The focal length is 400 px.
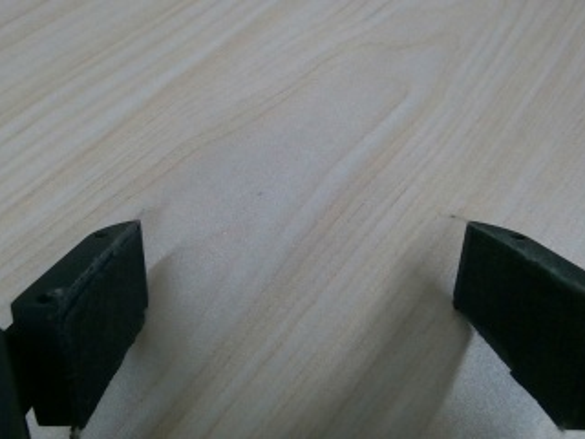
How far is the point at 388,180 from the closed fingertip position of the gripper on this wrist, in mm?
32

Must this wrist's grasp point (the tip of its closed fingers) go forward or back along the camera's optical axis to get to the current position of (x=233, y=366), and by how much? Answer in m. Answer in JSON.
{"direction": "back", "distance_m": 0.018}

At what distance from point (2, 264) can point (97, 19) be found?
0.093 meters

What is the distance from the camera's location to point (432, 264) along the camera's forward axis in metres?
0.109

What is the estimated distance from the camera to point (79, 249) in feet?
0.237

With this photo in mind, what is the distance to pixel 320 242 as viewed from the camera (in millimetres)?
110

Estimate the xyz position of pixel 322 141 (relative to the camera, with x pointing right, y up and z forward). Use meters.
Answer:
(0.009, 0.024, 0.123)

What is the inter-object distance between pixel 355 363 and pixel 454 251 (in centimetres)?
4.1

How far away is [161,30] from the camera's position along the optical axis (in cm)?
13.8

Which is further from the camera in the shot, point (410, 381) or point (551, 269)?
point (410, 381)

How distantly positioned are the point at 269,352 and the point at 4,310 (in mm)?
69

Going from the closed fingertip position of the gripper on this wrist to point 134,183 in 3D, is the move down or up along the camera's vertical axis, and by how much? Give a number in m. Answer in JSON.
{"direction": "up", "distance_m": 0.018}

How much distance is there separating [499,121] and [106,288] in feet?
0.404

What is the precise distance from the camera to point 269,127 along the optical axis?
12.4cm

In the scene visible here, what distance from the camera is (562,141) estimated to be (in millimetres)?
127

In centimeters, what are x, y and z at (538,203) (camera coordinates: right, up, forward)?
(7.0, 0.4, 11.8)

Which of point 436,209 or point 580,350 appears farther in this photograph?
point 436,209

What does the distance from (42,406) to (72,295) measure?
0.018 metres

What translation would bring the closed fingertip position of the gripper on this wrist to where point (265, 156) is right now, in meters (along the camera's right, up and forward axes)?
(-0.010, 0.027, 0.006)

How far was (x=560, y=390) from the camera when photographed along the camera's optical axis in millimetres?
69

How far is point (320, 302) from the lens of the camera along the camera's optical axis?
4.07 inches

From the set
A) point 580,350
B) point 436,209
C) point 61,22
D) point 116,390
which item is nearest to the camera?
point 580,350

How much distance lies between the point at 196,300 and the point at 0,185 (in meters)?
0.069

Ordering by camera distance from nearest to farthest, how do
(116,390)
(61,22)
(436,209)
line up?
(116,390)
(436,209)
(61,22)

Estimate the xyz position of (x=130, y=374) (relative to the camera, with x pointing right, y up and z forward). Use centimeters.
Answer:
(-3.9, -3.8, 9.4)

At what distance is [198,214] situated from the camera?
11.1cm

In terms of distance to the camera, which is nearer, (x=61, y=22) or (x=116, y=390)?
(x=116, y=390)
